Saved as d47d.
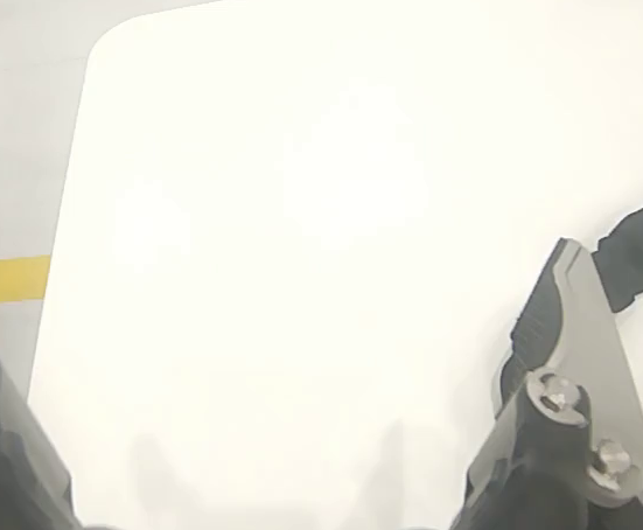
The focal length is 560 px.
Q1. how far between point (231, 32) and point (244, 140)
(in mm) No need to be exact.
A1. About 123 millimeters

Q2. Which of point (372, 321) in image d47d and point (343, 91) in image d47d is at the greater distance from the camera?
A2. Point (343, 91) in image d47d

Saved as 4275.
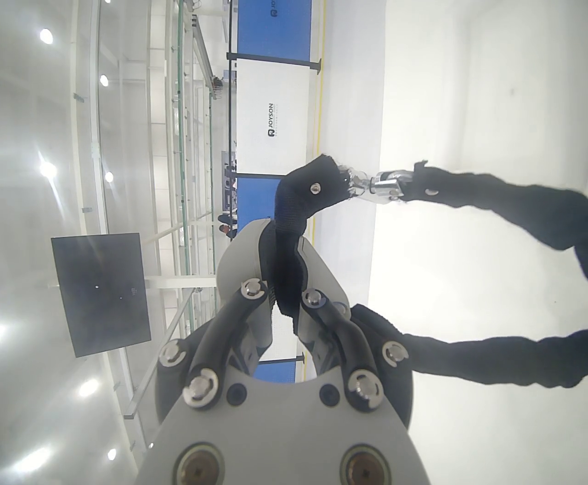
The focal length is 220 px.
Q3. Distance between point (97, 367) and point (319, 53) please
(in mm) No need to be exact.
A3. About 5895 millimeters

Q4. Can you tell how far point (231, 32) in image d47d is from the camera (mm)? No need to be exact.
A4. About 459 millimeters

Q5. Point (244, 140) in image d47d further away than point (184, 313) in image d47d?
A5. Yes

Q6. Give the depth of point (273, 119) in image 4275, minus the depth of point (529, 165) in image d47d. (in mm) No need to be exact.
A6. 2481 millimeters

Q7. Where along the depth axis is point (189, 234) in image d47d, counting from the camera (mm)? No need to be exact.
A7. About 369 millimeters

